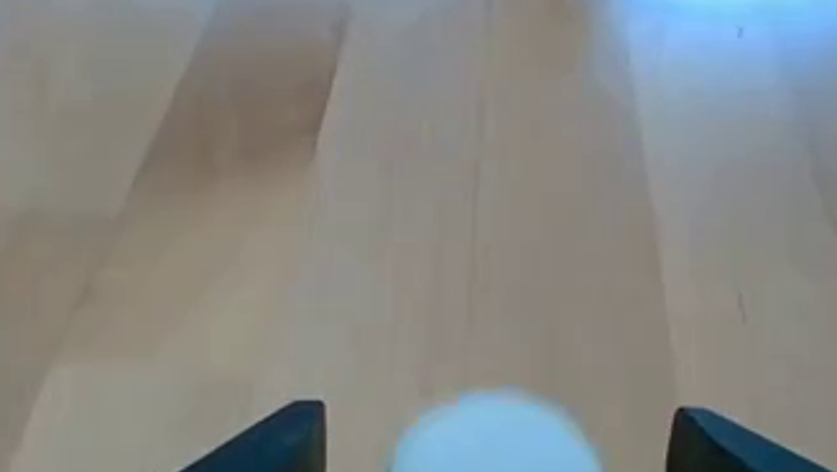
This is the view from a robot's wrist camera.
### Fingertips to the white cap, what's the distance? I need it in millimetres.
8 millimeters

